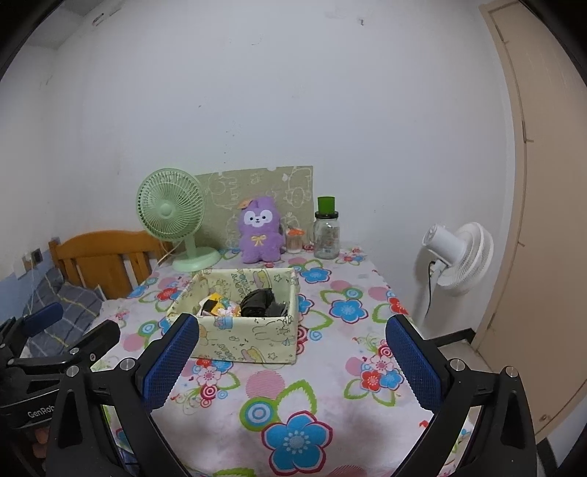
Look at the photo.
<question>How far do you reckon the green desk fan at (170, 197) is from the pale yellow cartoon-print fabric box at (239, 338)?
(1) 0.434 m
(2) 0.886 m</question>
<answer>1</answer>
<question>How wide is the purple plush toy, so I know how far to open the claw?
(1) 0.121 m
(2) 0.416 m
(3) 0.225 m
(4) 0.769 m</question>
<answer>1</answer>
<question>Which is at less depth: the purple plush toy or the pale yellow cartoon-print fabric box?
(1) the purple plush toy
(2) the pale yellow cartoon-print fabric box</question>
<answer>2</answer>
